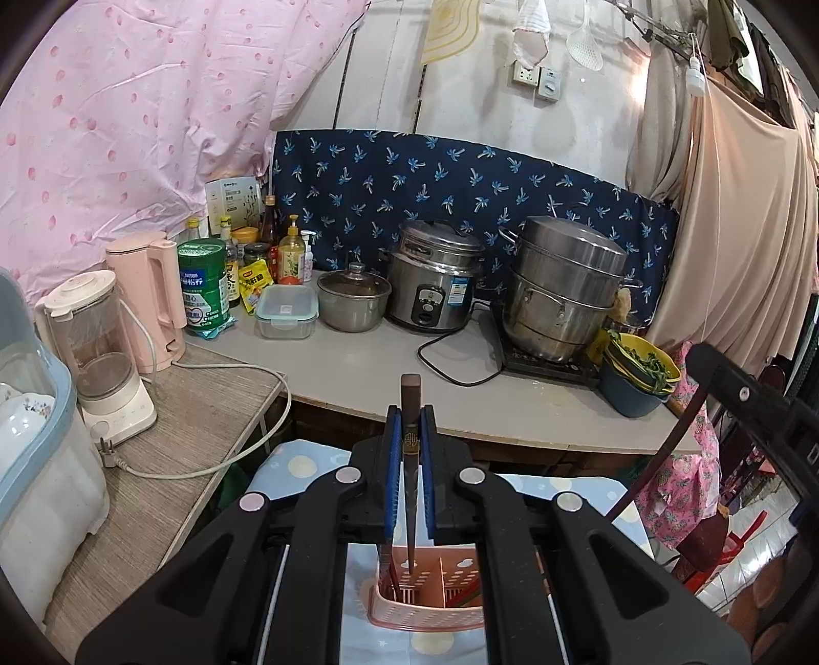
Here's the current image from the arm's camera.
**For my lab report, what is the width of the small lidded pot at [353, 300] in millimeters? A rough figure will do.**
174

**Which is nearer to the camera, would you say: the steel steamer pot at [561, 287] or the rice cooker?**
steel steamer pot

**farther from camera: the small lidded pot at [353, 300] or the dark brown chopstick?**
small lidded pot

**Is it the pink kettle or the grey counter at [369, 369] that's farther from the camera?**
grey counter

